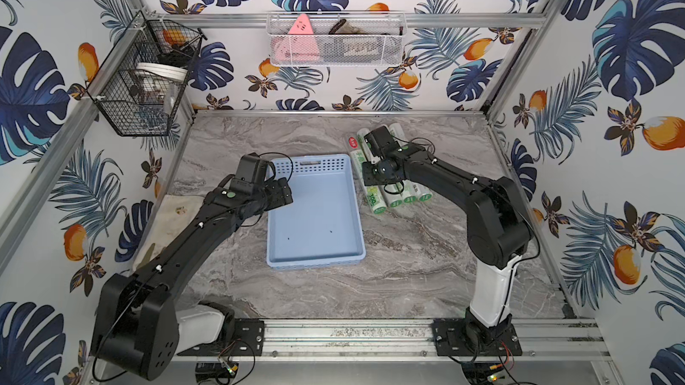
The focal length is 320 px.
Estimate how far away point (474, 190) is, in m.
0.544
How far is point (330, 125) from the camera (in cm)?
120.2
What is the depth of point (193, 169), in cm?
107.3
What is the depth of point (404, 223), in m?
0.951
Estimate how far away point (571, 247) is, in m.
0.872
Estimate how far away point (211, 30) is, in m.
1.002
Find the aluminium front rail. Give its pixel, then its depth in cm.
(288, 338), 77.1 cm
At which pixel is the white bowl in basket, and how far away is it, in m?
(177, 73), 0.826 m
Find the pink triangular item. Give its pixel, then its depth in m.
(304, 46), 0.888 m
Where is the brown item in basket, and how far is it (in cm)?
(342, 27), 92.2 cm
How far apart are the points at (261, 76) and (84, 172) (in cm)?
63.1
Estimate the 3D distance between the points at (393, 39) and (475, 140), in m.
0.502
